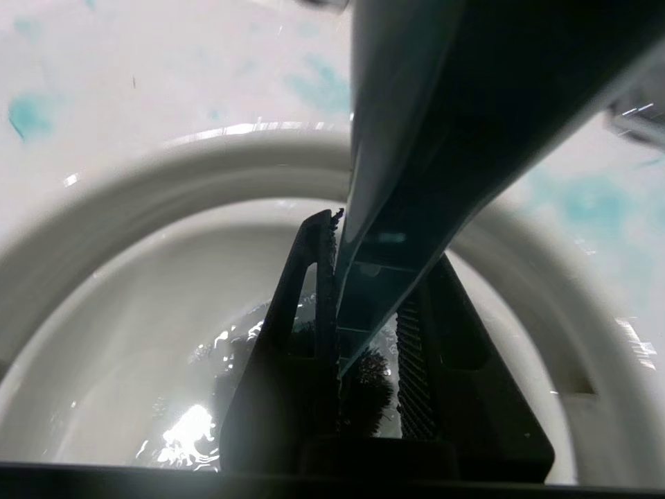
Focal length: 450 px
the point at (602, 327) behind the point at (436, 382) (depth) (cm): 9.2
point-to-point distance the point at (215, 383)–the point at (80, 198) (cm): 16.8
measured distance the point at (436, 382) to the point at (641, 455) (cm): 15.0
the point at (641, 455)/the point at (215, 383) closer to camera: point at (641, 455)
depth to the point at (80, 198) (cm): 15.5
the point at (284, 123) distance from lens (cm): 16.5
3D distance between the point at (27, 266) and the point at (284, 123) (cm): 11.0
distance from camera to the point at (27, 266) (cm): 16.0
